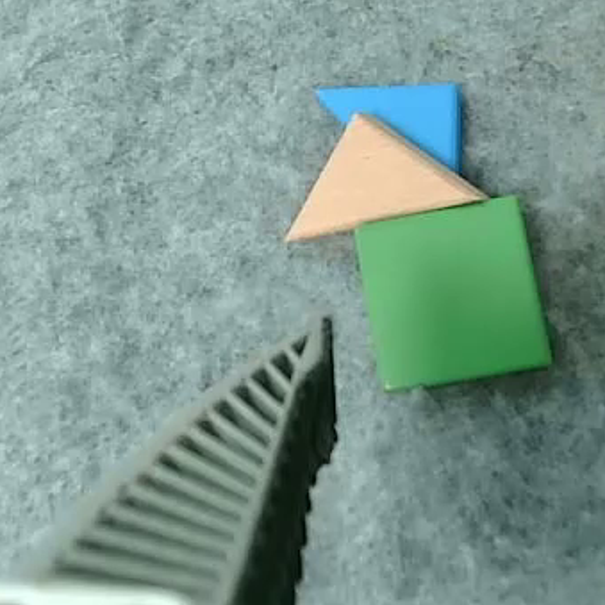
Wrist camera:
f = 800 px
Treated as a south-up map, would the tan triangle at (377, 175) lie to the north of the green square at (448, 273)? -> no
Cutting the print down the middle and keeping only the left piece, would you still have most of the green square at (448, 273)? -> no
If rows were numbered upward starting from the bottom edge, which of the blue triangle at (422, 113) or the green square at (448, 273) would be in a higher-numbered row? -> the blue triangle
